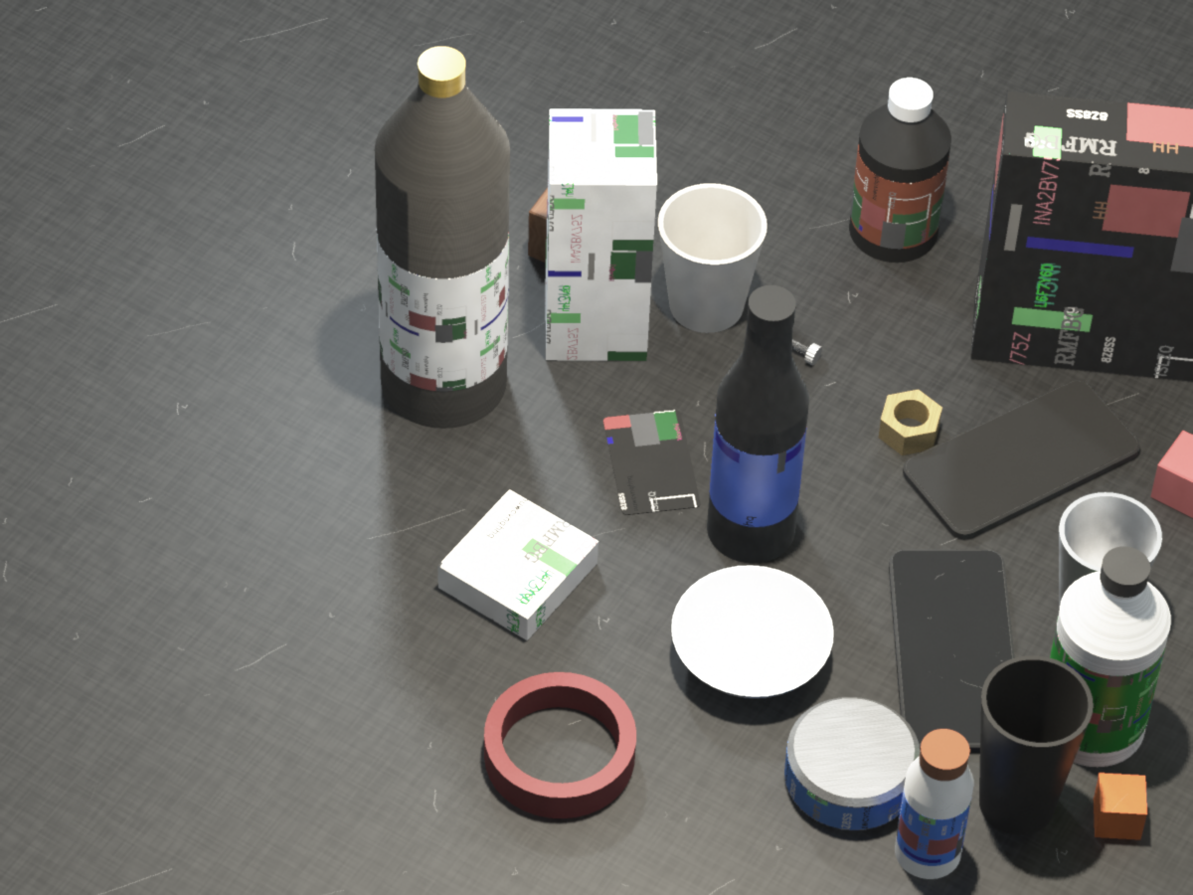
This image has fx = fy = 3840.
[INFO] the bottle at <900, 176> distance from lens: 2.7 metres
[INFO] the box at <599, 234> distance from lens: 2.6 metres
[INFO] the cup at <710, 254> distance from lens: 2.7 metres
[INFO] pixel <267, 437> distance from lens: 2.6 metres
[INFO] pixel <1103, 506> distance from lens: 2.5 metres
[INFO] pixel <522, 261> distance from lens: 2.7 metres
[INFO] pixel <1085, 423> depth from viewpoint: 2.7 metres
